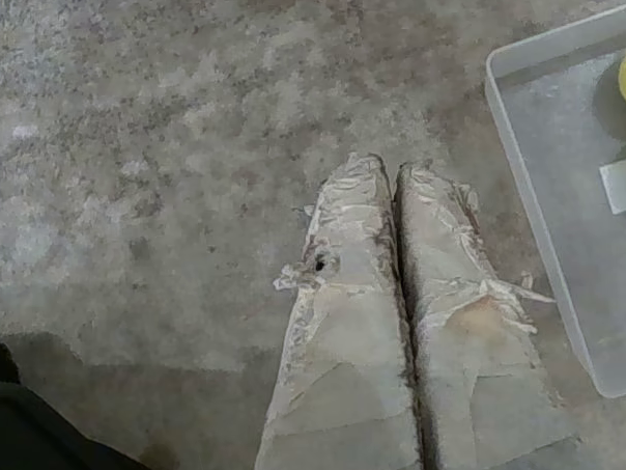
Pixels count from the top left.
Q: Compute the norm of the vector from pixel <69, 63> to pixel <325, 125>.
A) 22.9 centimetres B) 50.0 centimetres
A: A
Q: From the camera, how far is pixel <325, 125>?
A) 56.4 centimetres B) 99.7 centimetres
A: A
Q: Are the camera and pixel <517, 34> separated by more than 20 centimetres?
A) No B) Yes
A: B
